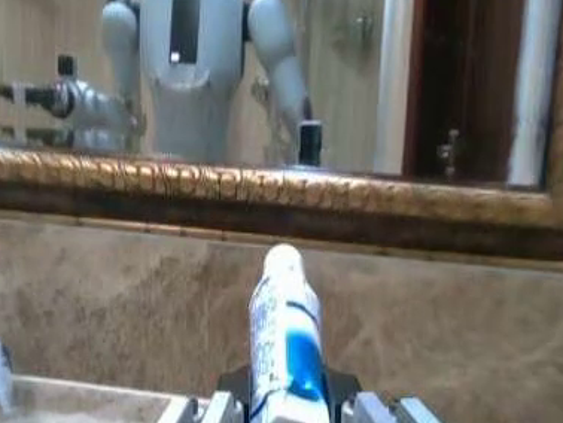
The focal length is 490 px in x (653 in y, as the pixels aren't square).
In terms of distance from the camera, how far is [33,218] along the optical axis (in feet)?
1.56

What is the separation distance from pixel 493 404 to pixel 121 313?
0.37 m

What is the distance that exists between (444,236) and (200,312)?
0.775 ft

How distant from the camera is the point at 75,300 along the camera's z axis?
18.80 inches

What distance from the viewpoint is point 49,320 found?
48.1 cm

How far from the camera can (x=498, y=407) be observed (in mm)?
459

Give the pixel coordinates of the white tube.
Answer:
(279, 340)

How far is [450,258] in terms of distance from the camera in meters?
0.45

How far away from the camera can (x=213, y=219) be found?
0.46m

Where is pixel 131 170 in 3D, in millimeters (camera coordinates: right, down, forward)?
(-143, -29, 454)

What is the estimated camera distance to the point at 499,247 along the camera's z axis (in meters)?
0.45

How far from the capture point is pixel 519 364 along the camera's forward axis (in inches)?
17.91

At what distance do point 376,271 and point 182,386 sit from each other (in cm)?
20.9

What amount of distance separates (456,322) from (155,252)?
11.44 inches

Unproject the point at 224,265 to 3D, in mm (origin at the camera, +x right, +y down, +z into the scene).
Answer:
(-56, 40, 465)
